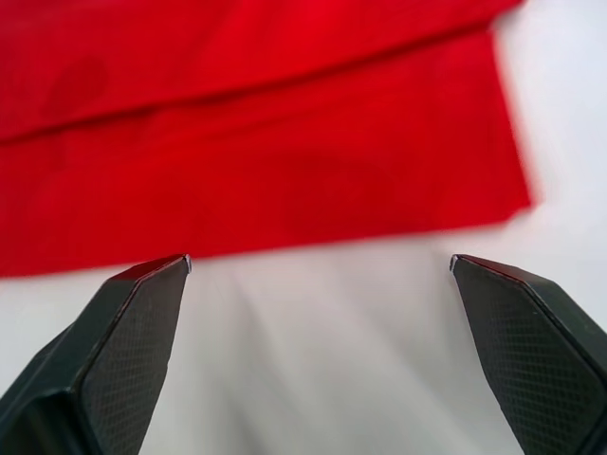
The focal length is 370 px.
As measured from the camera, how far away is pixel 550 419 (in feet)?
0.21

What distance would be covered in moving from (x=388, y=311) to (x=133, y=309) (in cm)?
7.3

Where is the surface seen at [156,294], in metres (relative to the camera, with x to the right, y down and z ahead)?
(-0.031, 0.015, 0.078)

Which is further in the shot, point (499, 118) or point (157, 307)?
point (499, 118)

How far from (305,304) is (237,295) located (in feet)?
0.09

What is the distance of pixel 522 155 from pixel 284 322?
0.09 meters

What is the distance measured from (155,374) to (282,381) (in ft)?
0.18

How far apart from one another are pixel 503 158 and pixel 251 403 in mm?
111

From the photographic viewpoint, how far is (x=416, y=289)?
10.9cm

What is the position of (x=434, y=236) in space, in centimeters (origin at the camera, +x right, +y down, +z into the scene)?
(3.9, 0.3, 11.2)

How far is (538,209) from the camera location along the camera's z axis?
105 millimetres

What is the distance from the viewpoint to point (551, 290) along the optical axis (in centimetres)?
6.8

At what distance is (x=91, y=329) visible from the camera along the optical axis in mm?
61

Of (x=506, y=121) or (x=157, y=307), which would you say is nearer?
(x=157, y=307)

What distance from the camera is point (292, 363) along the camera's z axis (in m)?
0.12

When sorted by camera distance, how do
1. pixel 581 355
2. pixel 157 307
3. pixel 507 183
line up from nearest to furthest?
1. pixel 581 355
2. pixel 157 307
3. pixel 507 183

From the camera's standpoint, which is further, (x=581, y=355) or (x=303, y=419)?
(x=303, y=419)

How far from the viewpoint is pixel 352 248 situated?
0.394ft

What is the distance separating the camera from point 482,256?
0.349 feet

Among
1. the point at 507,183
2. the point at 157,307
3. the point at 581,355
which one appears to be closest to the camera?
the point at 581,355

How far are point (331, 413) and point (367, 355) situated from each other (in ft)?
0.07

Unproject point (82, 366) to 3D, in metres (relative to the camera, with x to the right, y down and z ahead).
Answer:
(-0.033, 0.021, 0.055)

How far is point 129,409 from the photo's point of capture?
65 millimetres
